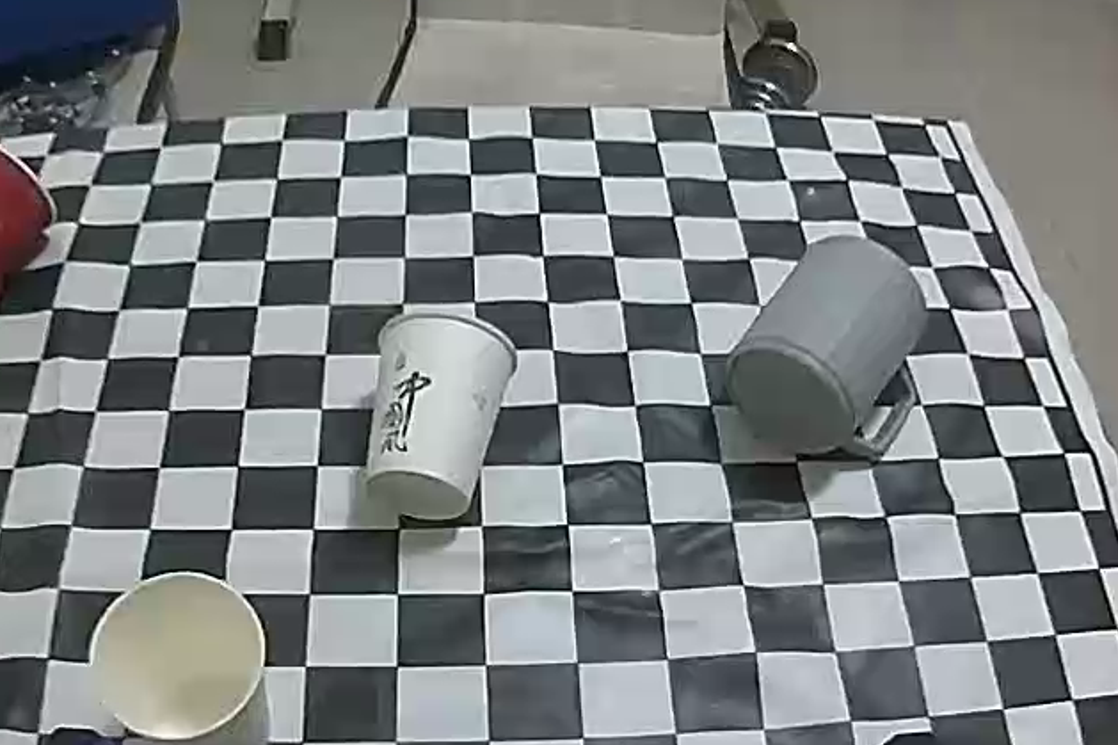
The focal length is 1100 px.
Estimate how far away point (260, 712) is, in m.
0.454
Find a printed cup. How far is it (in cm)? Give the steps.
Pixel: (434, 411)
Edges: (426, 522), (451, 310)
Size in pixels = sqrt((451 - 426)^2 + (522 - 310)^2) = 213 px
Actual size ≈ 10.9 cm
Distance from the camera = focal length * actual size / size in pixels = 1100 * 10.9 / 213 = 56.3 cm
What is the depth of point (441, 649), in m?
0.535
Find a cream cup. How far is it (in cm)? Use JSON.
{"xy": [182, 696], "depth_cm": 43.7}
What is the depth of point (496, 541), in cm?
57.1
